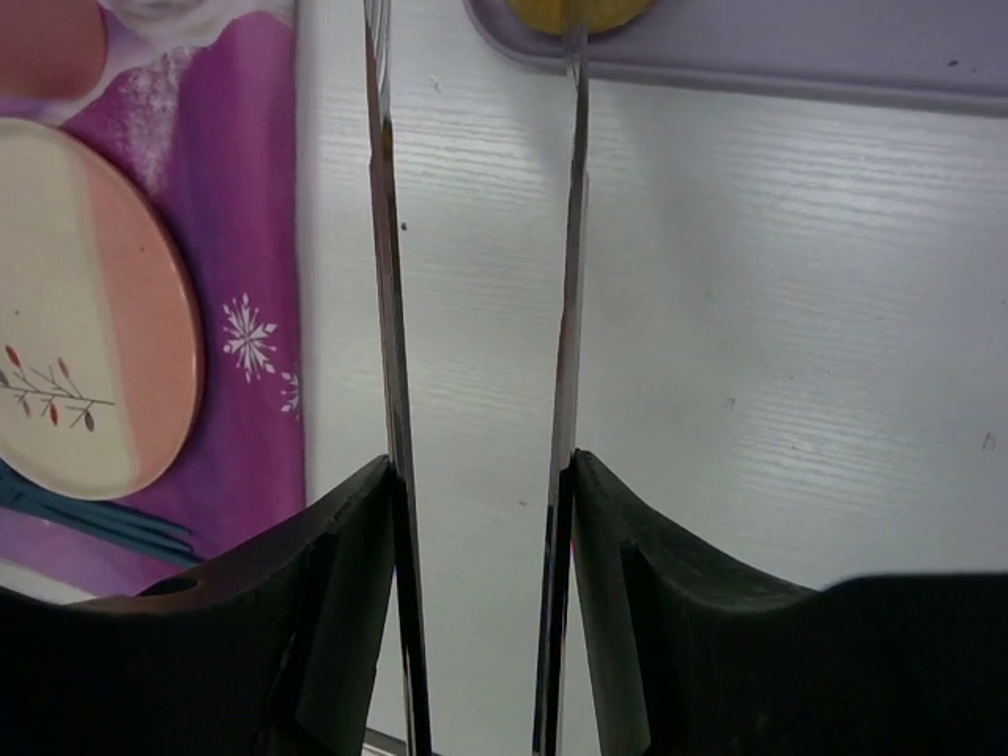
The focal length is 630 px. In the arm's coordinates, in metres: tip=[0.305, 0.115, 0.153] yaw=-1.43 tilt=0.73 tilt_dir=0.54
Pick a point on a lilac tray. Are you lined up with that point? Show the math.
Lilac tray: pixel (786, 55)
Going straight down, the gripper lands at: (592, 368)
Gap right in the image ≈ 0.068 m
Gap up in the image ≈ 0.114 m
Image right, in the arm's axes = (cos(yaw), sin(yaw)) = (cos(-1.43), sin(-1.43)) = (0.140, -0.990)
Image up, in the arm's axes = (-sin(yaw), cos(yaw)) = (0.990, 0.140)
Move = gap right · image right + gap up · image up = 0.068 · (0.140, -0.990) + 0.114 · (0.990, 0.140) = (0.122, -0.051) m
Goal = tip + move = (0.305, 0.115) + (0.122, -0.051) = (0.427, 0.064) m
Distance to move = √(0.122² + (-0.051)²) = 0.132 m
Lined up (within 0.02 m)? 0.132 ≥ 0.02, so no
